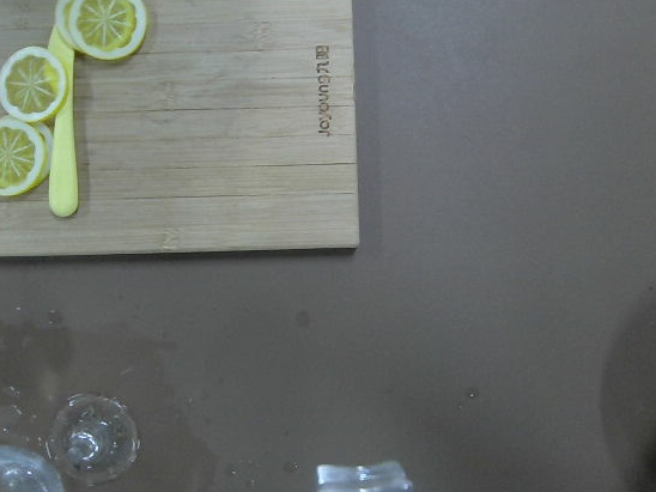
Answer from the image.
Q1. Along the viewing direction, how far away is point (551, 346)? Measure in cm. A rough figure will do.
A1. 43 centimeters

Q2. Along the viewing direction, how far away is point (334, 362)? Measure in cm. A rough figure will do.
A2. 43 centimeters

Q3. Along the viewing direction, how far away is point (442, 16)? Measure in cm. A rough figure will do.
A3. 44 centimeters

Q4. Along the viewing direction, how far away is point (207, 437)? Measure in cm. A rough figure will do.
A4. 43 centimeters

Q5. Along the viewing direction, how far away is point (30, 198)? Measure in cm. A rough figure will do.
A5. 42 centimeters

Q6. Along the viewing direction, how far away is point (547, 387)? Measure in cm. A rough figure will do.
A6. 43 centimeters

